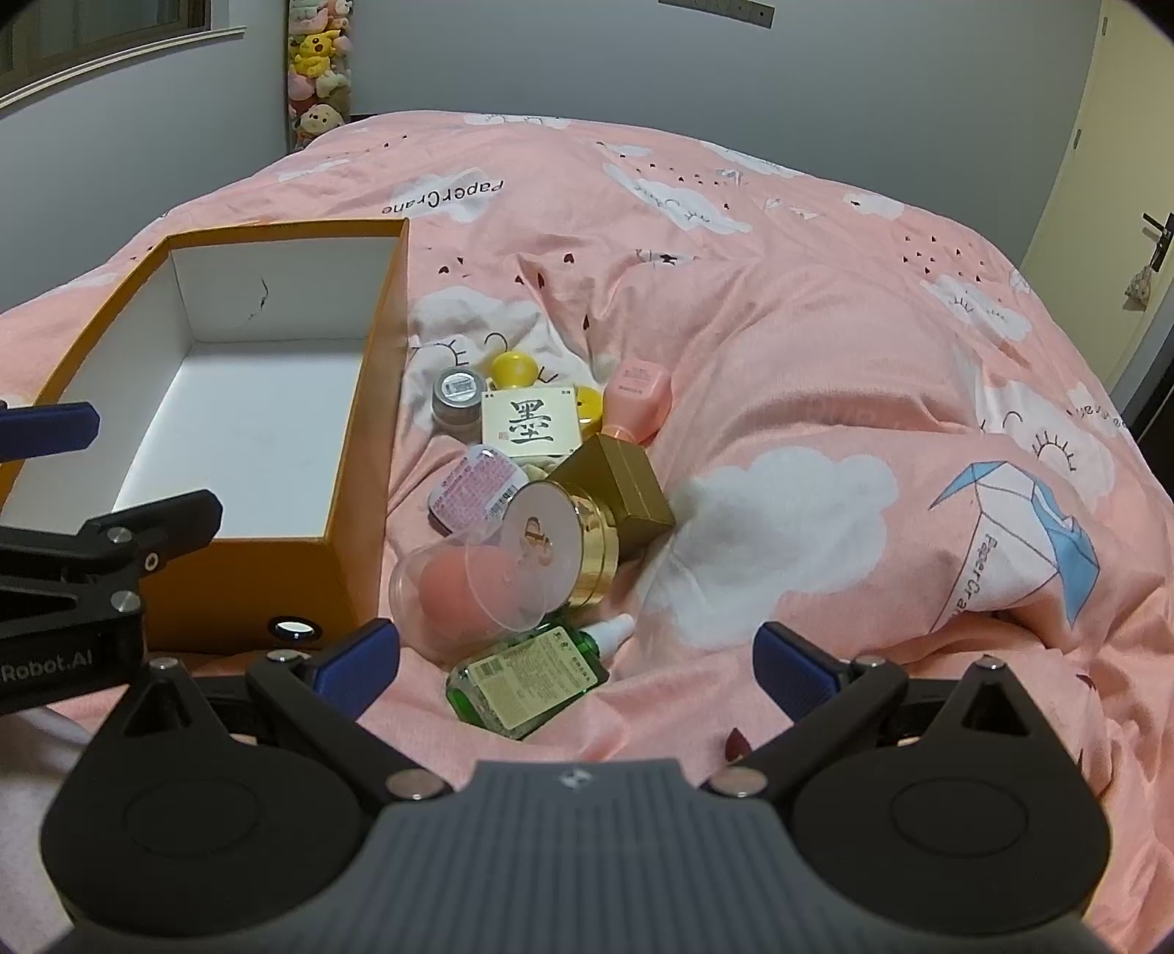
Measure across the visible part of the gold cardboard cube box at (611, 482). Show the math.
Actual span ≈ 7.0 cm
Edges: (579, 447), (662, 536)
Span in pixels = √((662 − 579)² + (536 − 447)²) = 122 px
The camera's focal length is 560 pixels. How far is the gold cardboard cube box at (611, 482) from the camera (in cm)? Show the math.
Distance = focal length × actual span ÷ span in pixels = 560 × 7.0 ÷ 122 = 32.1 cm
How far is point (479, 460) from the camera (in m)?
0.338
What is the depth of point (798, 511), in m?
0.265
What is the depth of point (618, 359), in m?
0.450
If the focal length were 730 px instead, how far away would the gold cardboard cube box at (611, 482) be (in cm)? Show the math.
Distance = focal length × actual span ÷ span in pixels = 730 × 7.0 ÷ 122 = 41.9 cm
